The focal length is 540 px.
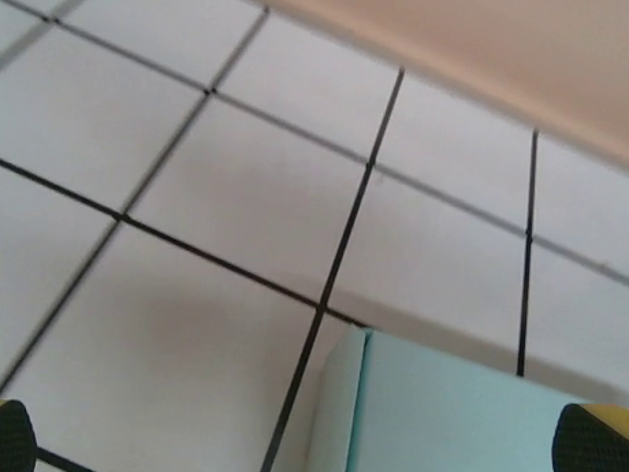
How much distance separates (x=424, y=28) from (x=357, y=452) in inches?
12.12

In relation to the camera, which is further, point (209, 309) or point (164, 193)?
point (164, 193)

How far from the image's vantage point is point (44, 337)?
20.2 cm

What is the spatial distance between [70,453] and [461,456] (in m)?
0.134

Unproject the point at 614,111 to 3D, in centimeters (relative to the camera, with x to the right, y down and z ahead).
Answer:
(21.1, -8.8, 38.8)

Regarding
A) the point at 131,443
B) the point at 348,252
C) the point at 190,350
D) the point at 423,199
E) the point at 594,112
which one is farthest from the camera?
the point at 594,112

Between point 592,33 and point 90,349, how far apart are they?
1.156 ft

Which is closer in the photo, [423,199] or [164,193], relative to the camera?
[164,193]

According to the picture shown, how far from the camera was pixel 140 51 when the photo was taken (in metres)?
0.304

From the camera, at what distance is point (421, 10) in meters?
0.375

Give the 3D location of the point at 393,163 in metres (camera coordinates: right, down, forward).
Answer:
(0.045, -0.042, 0.314)

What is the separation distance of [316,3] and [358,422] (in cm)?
30.7

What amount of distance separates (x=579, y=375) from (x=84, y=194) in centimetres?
25.2

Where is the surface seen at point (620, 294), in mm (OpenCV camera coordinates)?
(171, 33, 310)

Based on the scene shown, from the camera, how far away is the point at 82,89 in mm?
275

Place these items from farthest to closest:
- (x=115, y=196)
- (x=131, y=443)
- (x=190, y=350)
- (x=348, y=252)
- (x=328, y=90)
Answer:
(x=328, y=90) > (x=348, y=252) > (x=115, y=196) > (x=190, y=350) > (x=131, y=443)

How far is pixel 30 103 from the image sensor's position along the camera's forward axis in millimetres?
261

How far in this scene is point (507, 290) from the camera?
0.287m

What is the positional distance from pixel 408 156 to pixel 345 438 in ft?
0.622

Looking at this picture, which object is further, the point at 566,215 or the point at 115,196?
the point at 566,215

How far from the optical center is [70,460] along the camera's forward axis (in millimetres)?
182

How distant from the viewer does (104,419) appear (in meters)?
0.193

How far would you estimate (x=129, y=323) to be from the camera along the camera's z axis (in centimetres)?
21.5
